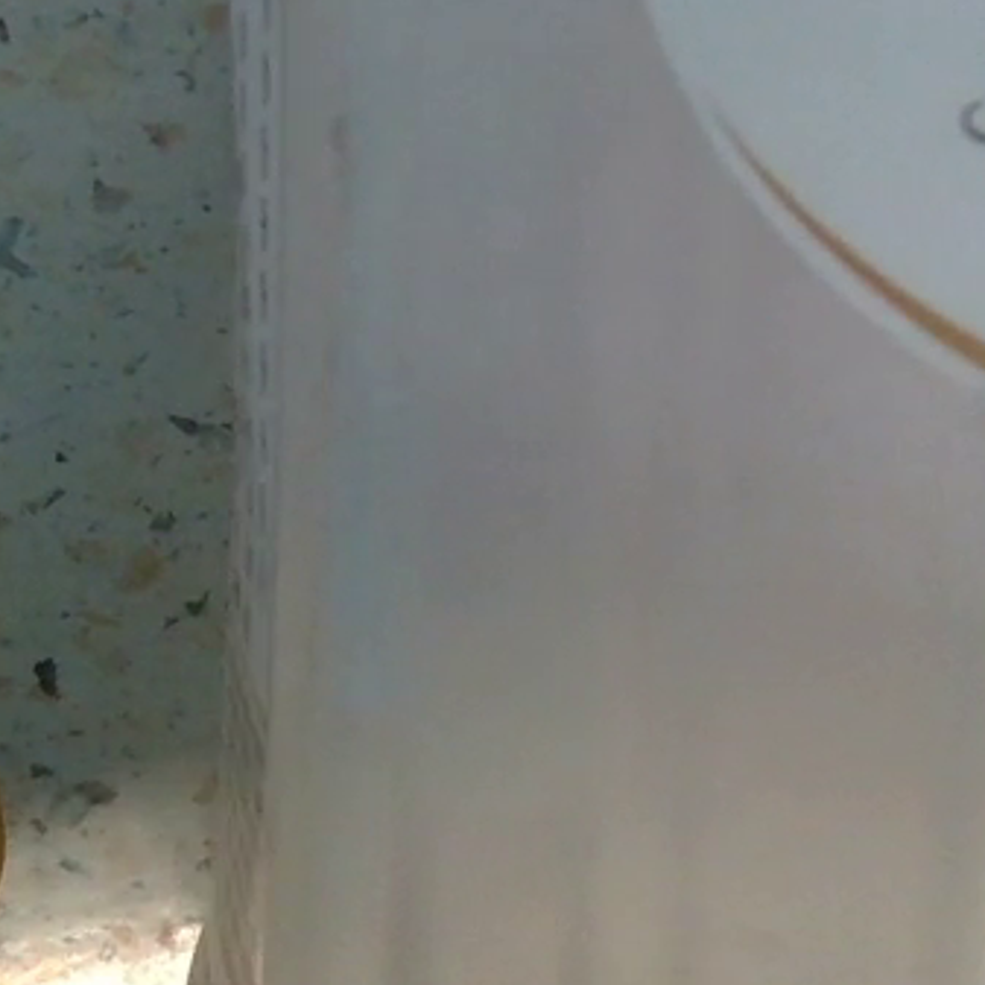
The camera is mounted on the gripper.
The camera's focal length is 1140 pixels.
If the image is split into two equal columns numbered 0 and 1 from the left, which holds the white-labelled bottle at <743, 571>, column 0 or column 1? column 1
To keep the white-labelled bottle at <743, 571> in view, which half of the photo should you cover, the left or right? left
